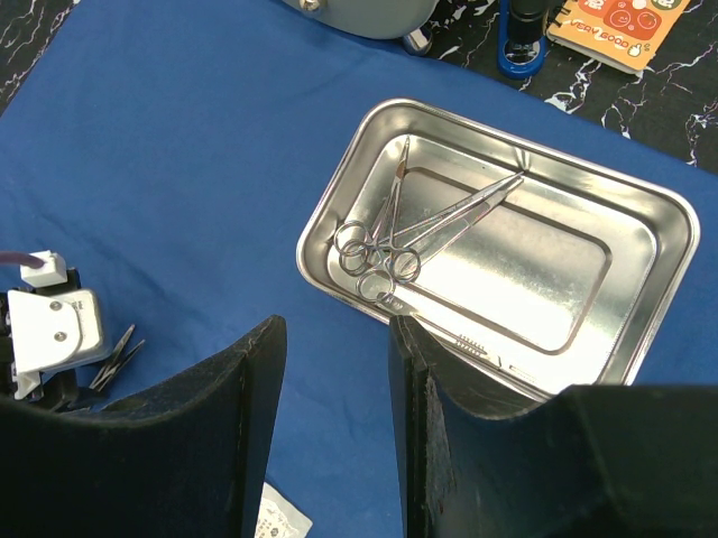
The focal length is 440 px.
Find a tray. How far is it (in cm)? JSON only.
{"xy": [550, 297], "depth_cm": 32.3}
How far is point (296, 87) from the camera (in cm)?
40.6
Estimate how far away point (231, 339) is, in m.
0.376
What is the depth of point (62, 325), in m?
0.258
